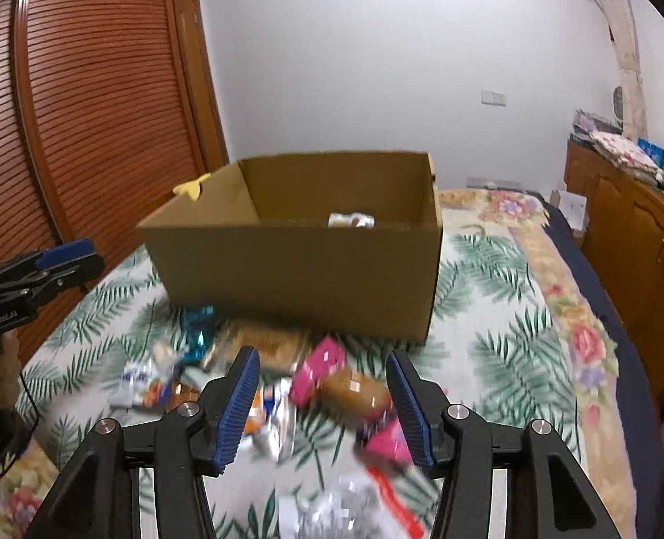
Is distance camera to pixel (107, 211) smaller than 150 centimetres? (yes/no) Yes
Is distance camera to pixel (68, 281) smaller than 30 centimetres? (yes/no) Yes
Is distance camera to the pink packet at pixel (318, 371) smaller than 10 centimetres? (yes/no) No
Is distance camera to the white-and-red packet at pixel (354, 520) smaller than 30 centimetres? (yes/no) Yes
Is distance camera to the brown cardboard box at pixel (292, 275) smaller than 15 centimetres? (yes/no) No
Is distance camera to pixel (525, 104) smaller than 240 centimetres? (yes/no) Yes
